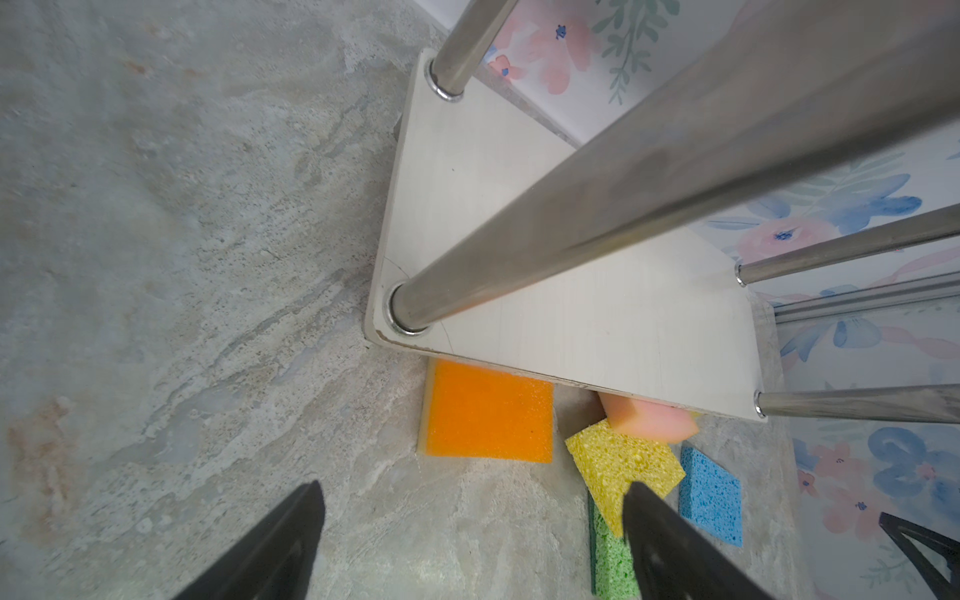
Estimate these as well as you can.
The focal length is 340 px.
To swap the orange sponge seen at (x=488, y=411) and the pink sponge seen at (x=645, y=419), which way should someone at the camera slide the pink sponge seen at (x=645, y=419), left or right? left
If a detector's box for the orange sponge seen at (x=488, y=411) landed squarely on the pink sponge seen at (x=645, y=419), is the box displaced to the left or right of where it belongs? right
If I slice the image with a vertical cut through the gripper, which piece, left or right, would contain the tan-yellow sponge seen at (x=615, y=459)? right
